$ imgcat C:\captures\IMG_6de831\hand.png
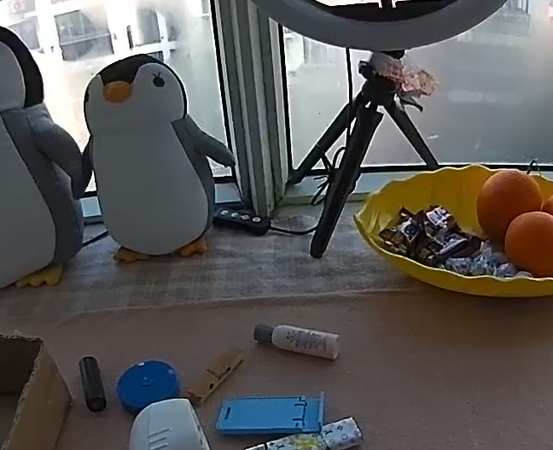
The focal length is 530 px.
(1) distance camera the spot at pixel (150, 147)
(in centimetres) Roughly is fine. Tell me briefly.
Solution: About 51 centimetres.
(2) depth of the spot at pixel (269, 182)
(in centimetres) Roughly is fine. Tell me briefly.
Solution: Roughly 62 centimetres.
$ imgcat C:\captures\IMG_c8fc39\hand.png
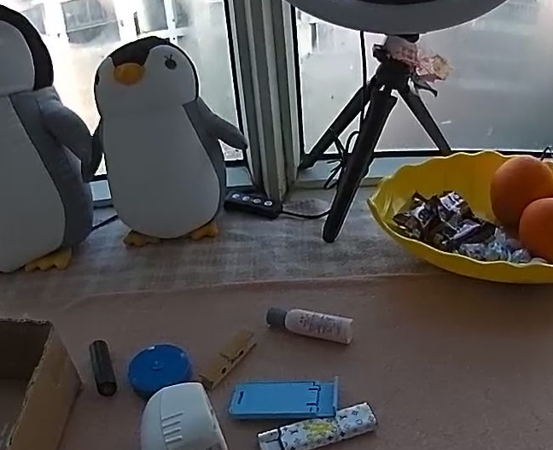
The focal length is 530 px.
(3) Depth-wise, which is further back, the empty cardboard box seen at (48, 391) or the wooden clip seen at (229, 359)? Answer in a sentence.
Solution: The more distant is the wooden clip.
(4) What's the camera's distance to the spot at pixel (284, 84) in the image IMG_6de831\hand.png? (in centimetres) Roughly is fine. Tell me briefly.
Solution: Depth: 59 centimetres.
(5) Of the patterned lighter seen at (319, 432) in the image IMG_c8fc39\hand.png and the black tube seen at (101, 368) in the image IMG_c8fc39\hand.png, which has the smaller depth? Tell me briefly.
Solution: Closer: the patterned lighter
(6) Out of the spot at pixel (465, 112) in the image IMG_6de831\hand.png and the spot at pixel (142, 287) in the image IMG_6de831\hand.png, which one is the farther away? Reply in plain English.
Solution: Looks like the spot at pixel (465, 112) in the image IMG_6de831\hand.png.
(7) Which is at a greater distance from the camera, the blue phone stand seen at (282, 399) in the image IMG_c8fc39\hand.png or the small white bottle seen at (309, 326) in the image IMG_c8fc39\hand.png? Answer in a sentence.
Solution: The more distant is the small white bottle.
